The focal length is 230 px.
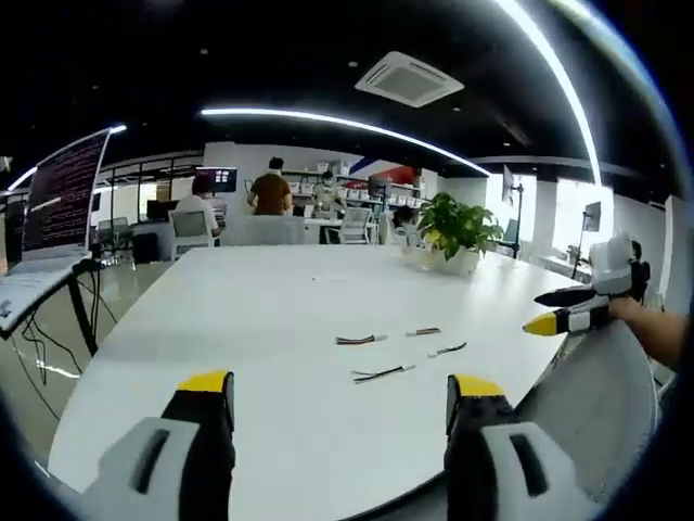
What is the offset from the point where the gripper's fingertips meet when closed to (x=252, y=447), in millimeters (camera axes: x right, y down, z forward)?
(-88, 125, 37)

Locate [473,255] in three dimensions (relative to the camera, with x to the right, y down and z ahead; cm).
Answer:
(50.0, -5.4, 78.1)

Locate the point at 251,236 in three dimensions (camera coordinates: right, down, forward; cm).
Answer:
(-53.6, -19.4, 123.9)

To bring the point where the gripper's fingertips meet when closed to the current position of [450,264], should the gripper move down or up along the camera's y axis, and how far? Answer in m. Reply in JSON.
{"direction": "up", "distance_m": 0.072}

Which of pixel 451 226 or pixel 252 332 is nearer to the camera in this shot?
pixel 252 332

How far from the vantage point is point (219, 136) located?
4.439 meters

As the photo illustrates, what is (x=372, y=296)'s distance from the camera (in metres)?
0.587

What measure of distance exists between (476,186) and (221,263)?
6.797 m

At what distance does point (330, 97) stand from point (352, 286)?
398.4cm

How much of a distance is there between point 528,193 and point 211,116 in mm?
7526

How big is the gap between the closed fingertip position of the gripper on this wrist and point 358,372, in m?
0.203

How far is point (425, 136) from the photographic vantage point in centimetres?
443.8

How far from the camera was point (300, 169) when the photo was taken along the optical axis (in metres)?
5.525

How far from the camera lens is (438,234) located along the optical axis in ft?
2.647

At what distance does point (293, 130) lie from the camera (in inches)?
191.19

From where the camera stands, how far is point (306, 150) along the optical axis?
5.469 metres

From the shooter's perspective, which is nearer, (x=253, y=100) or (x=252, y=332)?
(x=252, y=332)

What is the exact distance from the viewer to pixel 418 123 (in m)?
3.854

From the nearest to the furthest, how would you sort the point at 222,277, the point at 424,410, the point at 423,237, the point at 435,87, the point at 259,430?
the point at 259,430 < the point at 424,410 < the point at 222,277 < the point at 423,237 < the point at 435,87

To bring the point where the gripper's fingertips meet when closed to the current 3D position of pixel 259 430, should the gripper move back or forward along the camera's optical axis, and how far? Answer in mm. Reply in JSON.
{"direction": "forward", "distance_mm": 62}

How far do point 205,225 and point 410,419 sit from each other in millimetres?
2388

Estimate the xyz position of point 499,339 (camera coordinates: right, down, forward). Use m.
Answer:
(0.328, 0.146, 0.385)

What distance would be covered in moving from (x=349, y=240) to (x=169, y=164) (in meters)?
5.499

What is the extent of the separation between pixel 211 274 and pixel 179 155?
6278mm

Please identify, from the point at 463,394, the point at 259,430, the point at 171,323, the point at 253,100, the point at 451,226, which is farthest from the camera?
the point at 253,100

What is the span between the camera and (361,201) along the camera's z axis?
5.702 metres
